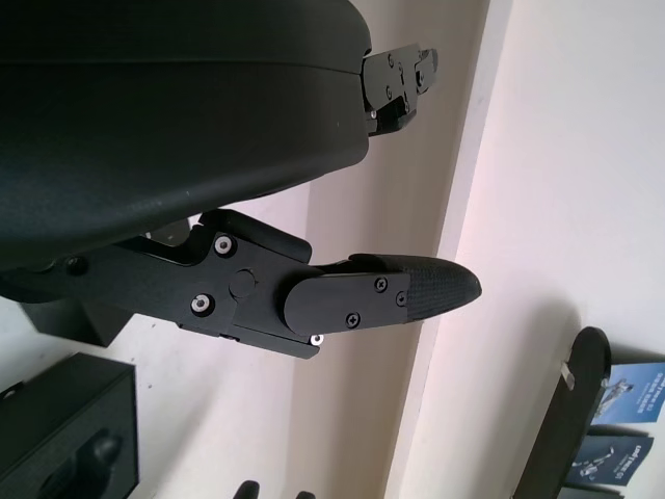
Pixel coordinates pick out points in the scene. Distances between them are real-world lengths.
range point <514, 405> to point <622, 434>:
0.051 metres.
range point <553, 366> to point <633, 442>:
0.050 metres.
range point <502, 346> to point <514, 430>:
0.059 metres.
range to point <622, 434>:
0.206 metres.
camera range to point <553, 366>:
0.219 metres.
